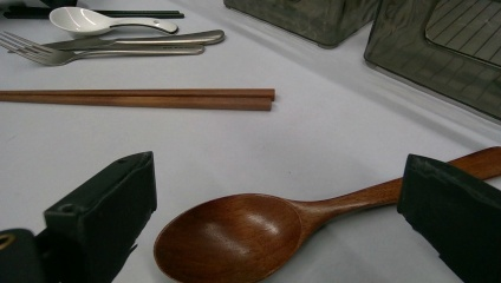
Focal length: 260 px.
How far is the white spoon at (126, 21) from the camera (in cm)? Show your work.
Real size ≈ 12.1 cm
Opposite edges: (51, 21), (169, 21)
Apparent size = 169 − 51 = 118 px
Depth = focal length × real size / apparent size = 260 × 12.1 / 118 = 26.7 cm
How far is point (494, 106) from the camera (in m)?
0.149
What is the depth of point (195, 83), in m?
0.204
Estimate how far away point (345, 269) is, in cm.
11.1
